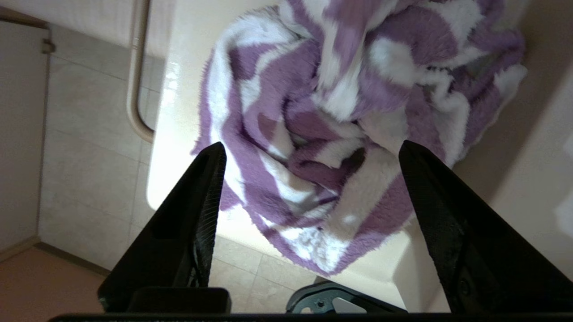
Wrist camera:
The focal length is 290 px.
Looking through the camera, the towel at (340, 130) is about 16.2 centimeters away.
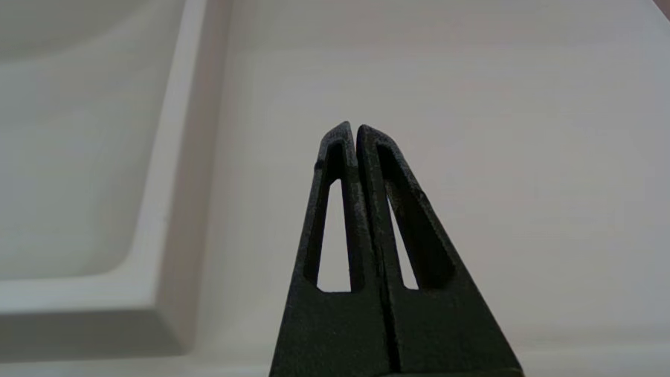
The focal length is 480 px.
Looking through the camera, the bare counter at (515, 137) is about 30.9 centimeters away.
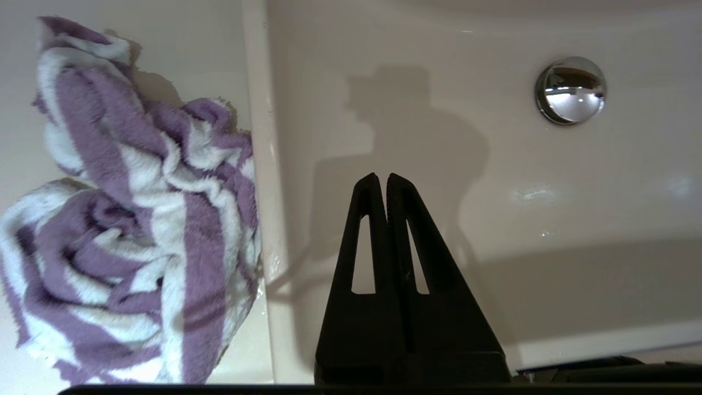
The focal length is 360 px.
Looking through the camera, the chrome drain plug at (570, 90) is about 33.3 centimeters away.
